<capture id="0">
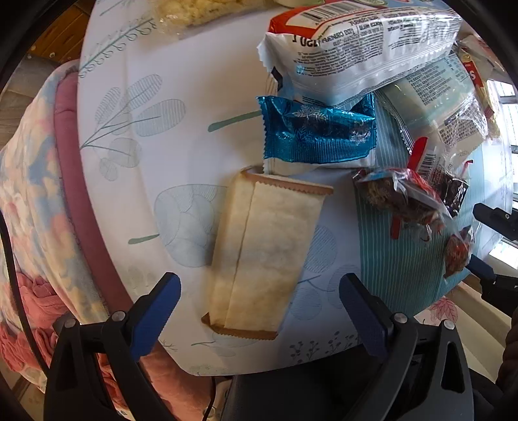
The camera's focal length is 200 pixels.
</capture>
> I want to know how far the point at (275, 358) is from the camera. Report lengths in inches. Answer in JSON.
{"answer_in": 7.0}
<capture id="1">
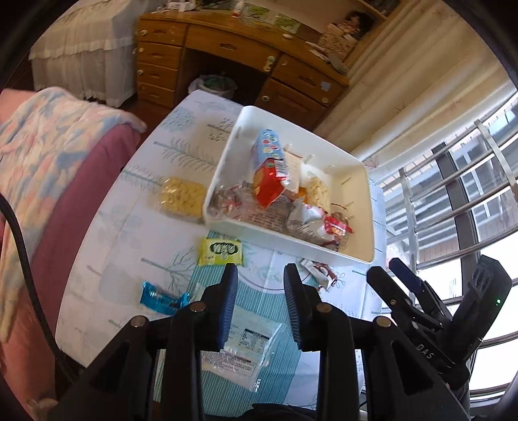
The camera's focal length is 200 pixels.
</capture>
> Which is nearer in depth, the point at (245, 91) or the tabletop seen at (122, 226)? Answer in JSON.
{"answer": "tabletop seen at (122, 226)"}
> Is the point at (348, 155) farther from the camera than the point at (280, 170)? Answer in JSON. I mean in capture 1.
{"answer": true}
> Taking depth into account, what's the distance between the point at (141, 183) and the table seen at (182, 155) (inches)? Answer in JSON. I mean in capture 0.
{"answer_in": 1.6}
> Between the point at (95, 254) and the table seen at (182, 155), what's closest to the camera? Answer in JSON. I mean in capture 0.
{"answer": "table seen at (182, 155)"}
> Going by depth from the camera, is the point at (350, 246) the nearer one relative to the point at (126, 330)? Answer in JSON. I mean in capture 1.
{"answer": false}
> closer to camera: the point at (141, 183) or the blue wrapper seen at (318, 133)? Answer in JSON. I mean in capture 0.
{"answer": "blue wrapper seen at (318, 133)"}
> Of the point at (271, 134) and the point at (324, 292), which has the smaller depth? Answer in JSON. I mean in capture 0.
{"answer": "point at (271, 134)"}
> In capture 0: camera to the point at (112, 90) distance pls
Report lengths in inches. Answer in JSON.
{"answer_in": 4.3}
